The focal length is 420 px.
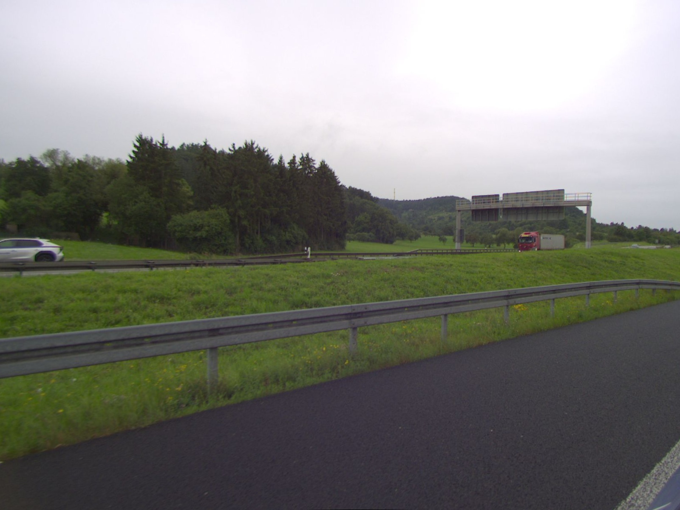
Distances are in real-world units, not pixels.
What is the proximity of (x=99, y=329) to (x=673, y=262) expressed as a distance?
40.6 meters

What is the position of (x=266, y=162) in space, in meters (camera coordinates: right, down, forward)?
(-11.98, -14.66, 70.01)

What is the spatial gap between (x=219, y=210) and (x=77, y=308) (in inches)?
2064

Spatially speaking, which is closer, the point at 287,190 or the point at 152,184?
the point at 152,184

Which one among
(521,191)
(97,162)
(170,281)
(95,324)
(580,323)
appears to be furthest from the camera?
(97,162)

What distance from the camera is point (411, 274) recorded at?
1388cm

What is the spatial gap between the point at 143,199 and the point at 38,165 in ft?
68.4

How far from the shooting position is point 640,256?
32.3m

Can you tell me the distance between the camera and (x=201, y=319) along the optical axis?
7981 millimetres

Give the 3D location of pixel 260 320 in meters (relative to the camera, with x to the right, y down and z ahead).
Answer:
(-1.54, 1.24, 8.39)

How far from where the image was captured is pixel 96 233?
71.5 meters

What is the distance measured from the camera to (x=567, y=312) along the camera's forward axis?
937cm

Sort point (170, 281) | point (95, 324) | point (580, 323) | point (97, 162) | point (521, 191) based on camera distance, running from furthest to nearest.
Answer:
point (97, 162), point (521, 191), point (170, 281), point (580, 323), point (95, 324)

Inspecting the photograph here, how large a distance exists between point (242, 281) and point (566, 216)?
186 feet

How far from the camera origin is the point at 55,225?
6634cm

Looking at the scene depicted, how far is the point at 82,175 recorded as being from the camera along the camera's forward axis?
2751 inches

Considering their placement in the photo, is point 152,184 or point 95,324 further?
point 152,184

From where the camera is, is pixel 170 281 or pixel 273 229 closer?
pixel 170 281

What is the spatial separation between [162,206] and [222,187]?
8.88m

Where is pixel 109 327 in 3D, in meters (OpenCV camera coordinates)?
(-3.79, 1.16, 7.18)

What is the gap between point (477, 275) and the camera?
14817mm

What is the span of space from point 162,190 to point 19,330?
6216cm

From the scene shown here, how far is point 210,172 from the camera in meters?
71.3
